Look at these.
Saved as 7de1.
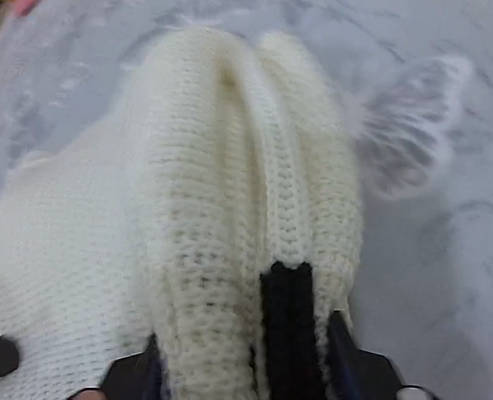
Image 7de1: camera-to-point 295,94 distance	15.0 centimetres
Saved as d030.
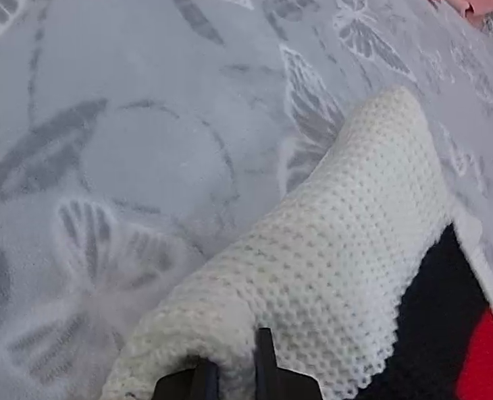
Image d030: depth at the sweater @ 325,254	13.4 centimetres
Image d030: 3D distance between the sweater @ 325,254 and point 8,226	10.1 centimetres
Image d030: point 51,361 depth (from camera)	10.1 centimetres
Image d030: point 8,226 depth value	11.1 centimetres
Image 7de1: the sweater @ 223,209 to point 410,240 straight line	7.7 centimetres
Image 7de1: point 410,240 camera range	14.3 centimetres
